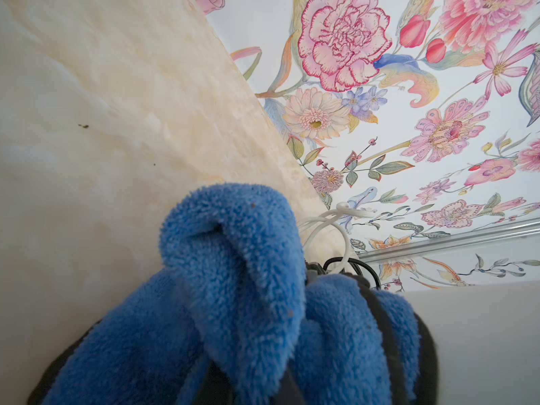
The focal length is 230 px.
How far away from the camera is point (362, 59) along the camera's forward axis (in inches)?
15.10

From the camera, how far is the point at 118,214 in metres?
0.122

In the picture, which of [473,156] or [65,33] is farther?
[473,156]

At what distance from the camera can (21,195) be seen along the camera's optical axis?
87mm

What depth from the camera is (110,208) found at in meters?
0.119

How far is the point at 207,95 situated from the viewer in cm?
24.6

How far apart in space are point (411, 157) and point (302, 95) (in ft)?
1.002

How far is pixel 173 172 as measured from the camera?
0.169 metres

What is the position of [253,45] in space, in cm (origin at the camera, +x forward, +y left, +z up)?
(35.6, 2.8, 23.5)

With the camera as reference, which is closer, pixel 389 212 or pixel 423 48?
pixel 423 48

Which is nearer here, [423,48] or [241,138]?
[241,138]

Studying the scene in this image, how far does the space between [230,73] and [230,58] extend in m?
0.040

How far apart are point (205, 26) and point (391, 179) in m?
0.535

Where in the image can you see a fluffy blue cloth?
(235, 280)

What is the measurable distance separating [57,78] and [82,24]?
5.0 centimetres

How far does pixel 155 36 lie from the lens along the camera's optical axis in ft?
0.634

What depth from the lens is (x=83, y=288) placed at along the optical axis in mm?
98

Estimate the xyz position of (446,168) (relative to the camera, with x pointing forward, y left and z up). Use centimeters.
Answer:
(58.8, -41.9, 7.8)
